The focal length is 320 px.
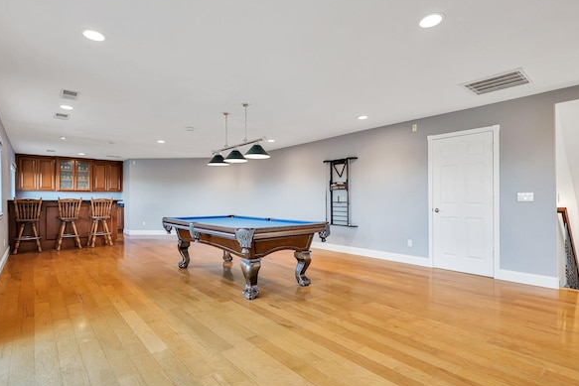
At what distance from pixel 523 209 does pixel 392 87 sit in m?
2.29

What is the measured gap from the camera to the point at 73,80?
331cm

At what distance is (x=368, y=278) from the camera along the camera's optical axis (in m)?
4.23

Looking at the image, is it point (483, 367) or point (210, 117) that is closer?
point (483, 367)

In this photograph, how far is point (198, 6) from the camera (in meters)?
2.09

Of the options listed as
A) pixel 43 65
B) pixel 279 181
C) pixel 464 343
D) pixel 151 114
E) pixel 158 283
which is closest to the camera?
pixel 464 343

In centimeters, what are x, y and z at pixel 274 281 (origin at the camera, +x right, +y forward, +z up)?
(-19, 407, -113)

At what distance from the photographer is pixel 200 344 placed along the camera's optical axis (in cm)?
229

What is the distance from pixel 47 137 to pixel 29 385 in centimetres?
592

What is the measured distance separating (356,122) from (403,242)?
6.92 feet

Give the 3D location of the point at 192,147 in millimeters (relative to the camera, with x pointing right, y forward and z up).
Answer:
(-2297, 7482, 1074)

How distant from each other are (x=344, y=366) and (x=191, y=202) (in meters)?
8.12

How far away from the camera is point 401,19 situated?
7.49 ft

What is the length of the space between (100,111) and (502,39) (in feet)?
15.5

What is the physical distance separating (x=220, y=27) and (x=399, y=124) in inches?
149

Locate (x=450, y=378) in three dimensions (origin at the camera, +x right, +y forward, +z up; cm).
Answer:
(95, 190, -109)

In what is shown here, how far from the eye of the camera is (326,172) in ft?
21.3

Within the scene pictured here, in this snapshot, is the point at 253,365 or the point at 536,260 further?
the point at 536,260

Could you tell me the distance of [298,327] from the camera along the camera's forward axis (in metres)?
2.61

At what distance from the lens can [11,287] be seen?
3.70 meters

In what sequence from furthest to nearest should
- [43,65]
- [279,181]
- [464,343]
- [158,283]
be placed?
[279,181]
[158,283]
[43,65]
[464,343]

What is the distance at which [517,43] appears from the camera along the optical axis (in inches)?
105
